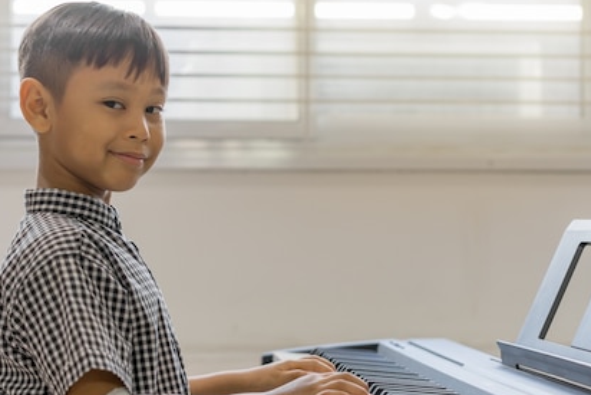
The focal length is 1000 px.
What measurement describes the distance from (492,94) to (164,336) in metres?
1.36

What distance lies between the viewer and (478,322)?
2.34 metres

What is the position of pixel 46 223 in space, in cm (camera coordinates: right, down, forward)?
(-31, 3, 124)

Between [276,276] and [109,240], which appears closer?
[109,240]

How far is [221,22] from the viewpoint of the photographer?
7.77 feet

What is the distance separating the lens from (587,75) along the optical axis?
2.41 meters

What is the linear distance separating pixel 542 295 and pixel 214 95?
1.10m

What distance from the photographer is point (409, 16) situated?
7.84ft

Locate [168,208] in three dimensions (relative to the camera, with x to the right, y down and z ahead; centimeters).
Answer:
(-29, 3, 231)

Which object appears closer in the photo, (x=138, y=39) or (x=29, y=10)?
(x=138, y=39)

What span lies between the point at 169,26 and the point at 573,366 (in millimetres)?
1396

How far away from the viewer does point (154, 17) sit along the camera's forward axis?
2.36 m

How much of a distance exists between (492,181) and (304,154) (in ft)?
1.47

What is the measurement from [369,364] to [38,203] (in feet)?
1.95

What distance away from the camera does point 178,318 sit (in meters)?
2.29

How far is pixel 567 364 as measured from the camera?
51.3 inches

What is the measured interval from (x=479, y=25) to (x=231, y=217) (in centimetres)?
75

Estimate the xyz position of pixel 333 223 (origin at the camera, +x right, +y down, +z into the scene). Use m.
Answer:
(0.09, 0.06, 2.34)

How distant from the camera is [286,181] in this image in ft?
7.64

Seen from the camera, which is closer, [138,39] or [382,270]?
[138,39]

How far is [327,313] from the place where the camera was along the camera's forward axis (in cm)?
232
